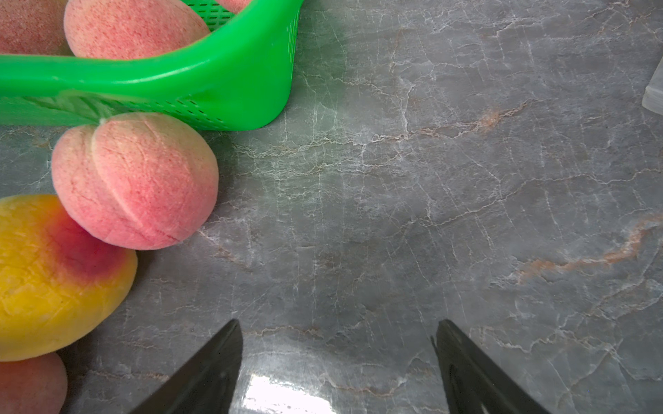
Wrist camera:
Operator: For a person standing where the camera is and facing the same way, which hand, left or right, is farther from the green basket at (219, 84)?
(A) left (B) right
Robot: B
Operator: If the photo were rotated 360 degrees, which side would the green basket at (219, 84) end up on, left or right?
(A) right (B) left
Robot: B
